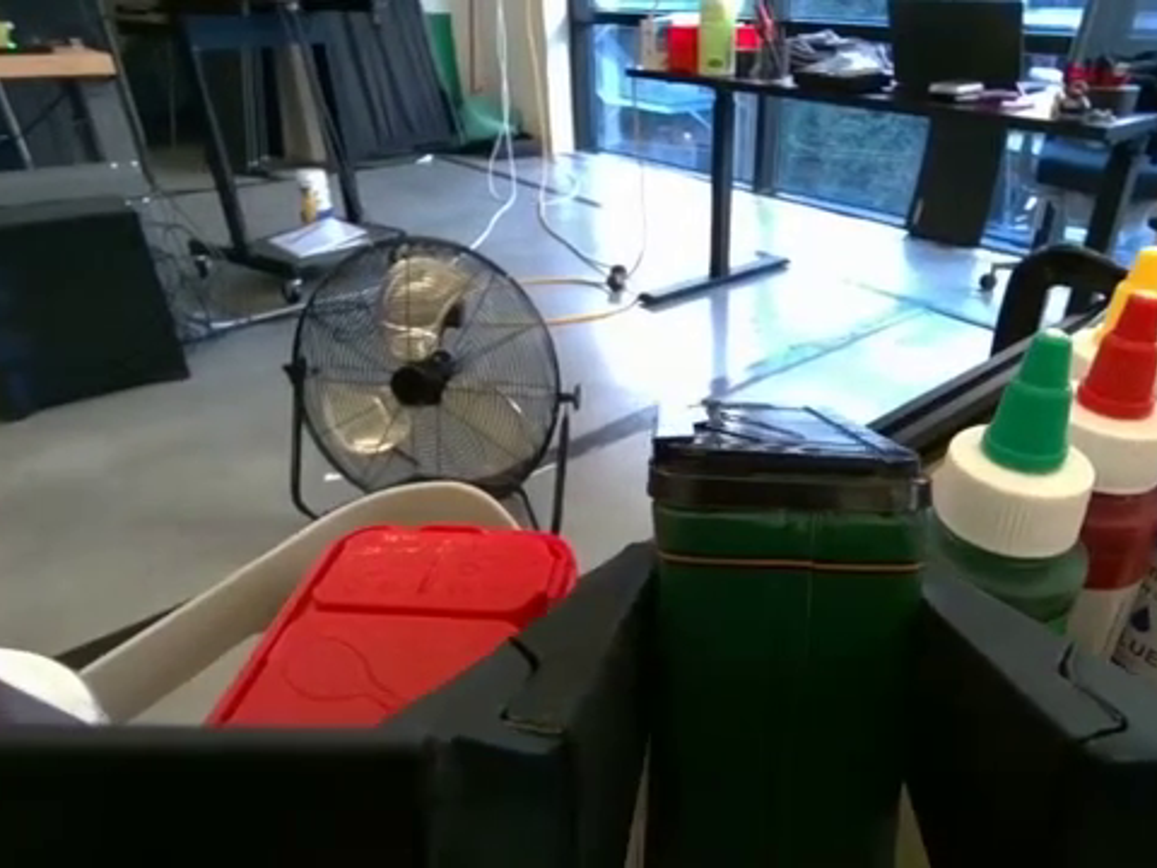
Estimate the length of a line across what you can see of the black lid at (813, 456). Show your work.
True size ≈ 2.9 cm
Edge pixels: (655, 452), (918, 460)
Apparent size = √((918 − 655)² + (460 − 452)²) = 263 px
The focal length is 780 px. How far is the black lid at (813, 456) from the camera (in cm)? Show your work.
Distance = focal length × true size ÷ apparent size = 780 × 2.9 ÷ 263 = 8.6 cm
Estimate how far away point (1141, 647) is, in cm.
19.4
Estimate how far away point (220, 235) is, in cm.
293.6
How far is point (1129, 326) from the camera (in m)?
0.160
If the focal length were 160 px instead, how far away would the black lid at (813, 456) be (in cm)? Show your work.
Distance = focal length × true size ÷ apparent size = 160 × 2.9 ÷ 263 = 1.8 cm
